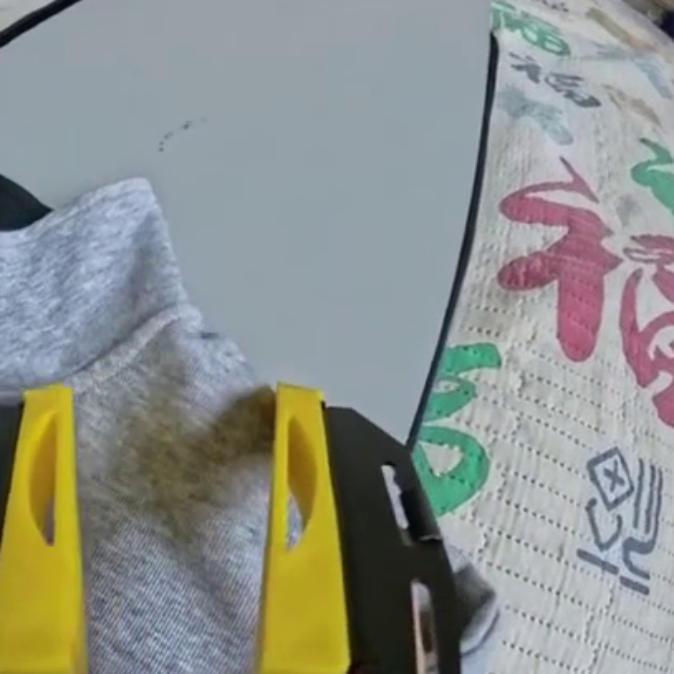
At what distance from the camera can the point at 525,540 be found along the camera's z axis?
0.268 meters

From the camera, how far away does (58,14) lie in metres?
0.552

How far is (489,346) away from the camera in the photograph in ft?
1.090

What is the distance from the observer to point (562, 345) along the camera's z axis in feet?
1.150

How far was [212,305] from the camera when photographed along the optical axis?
286 mm

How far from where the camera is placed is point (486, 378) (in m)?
0.318

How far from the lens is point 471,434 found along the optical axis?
29.4cm
